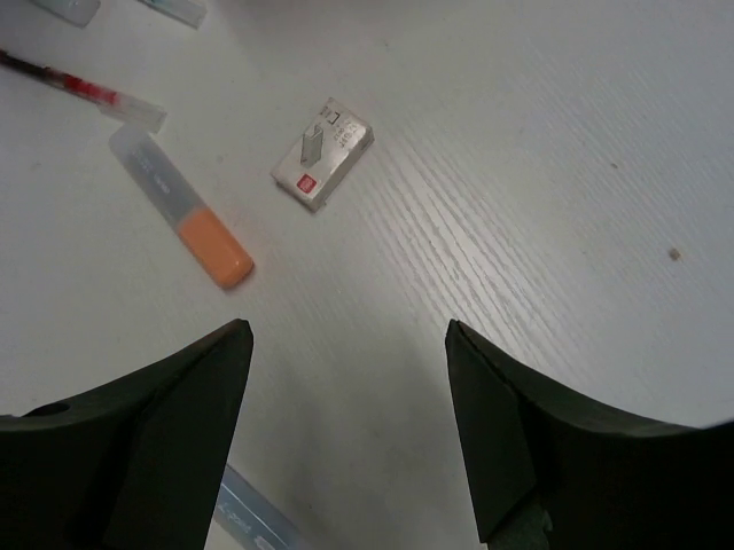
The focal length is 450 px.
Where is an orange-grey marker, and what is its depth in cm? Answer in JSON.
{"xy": [218, 251], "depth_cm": 24.1}
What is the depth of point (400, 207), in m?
0.248
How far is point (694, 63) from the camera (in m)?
0.236
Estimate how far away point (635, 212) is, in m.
0.233
